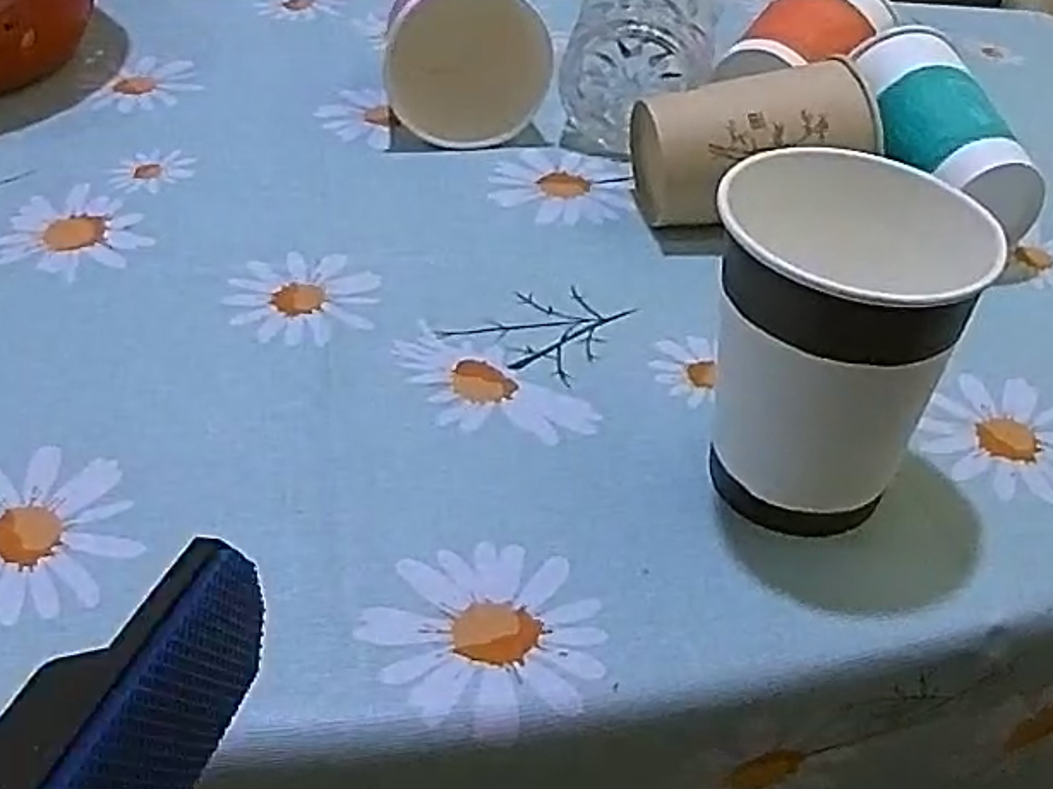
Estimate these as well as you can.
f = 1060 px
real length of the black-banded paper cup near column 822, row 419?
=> I make the black-banded paper cup near column 822, row 419 about 0.107 m.
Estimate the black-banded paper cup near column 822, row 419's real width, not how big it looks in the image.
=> Close to 0.061 m.
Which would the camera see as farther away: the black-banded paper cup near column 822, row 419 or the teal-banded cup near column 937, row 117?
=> The teal-banded cup is deeper.
